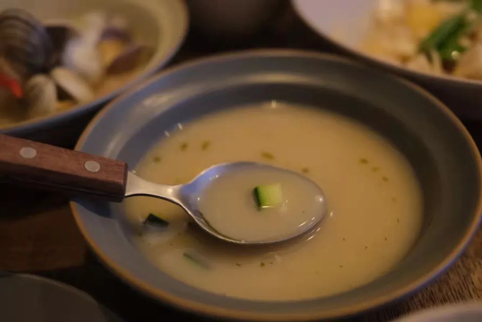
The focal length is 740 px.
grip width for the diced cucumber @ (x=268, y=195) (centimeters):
1.3
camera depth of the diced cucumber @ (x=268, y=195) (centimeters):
35.2
